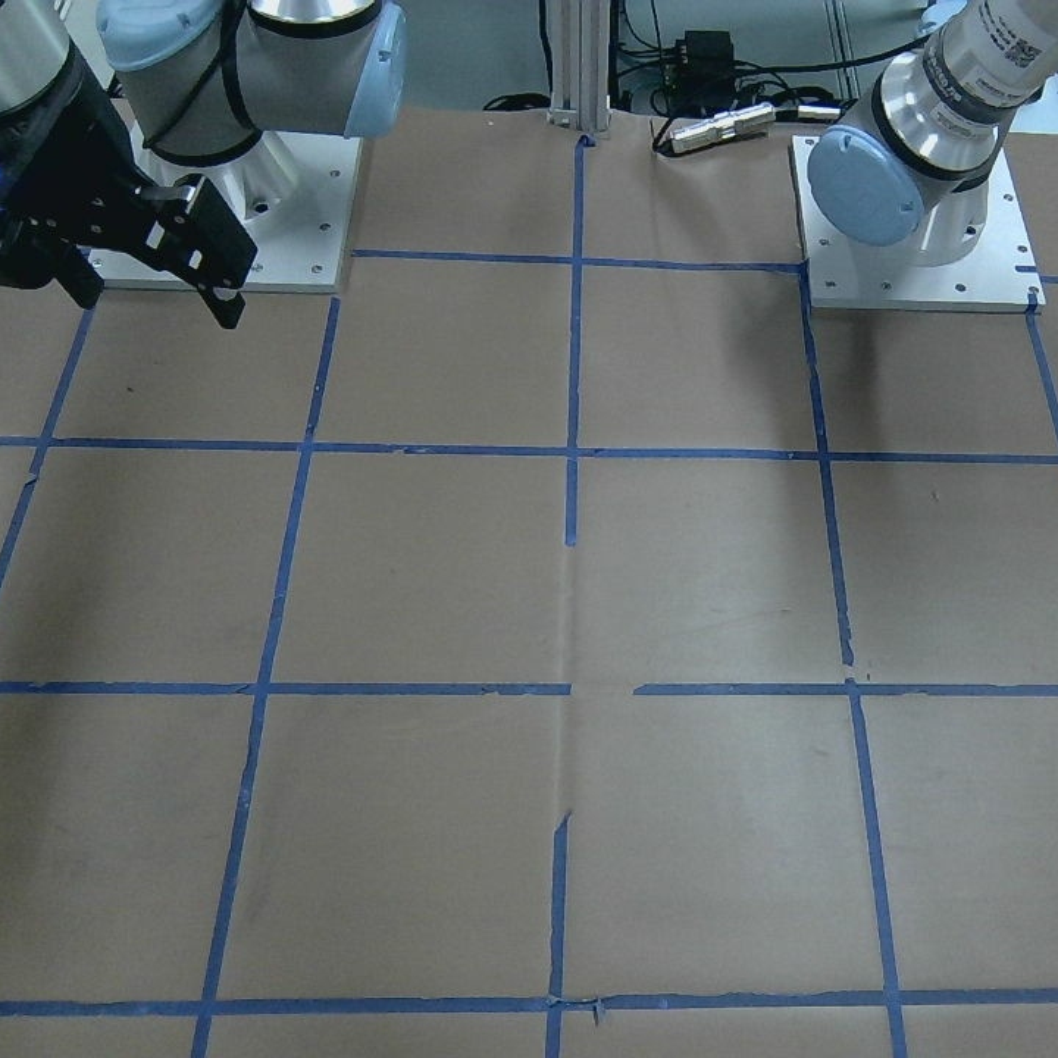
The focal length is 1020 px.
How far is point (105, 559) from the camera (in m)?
0.895
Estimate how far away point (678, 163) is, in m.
1.158
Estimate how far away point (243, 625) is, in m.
0.866
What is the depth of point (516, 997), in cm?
73.5
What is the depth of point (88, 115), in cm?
45.1
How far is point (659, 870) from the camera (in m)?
0.779
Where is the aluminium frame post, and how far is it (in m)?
(581, 99), 1.160 m
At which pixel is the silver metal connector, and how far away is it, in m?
(728, 124), 1.182 m
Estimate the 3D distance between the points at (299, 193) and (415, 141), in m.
0.156
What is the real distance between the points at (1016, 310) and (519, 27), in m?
1.711
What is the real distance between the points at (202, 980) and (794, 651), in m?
0.514
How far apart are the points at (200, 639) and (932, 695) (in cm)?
61.7
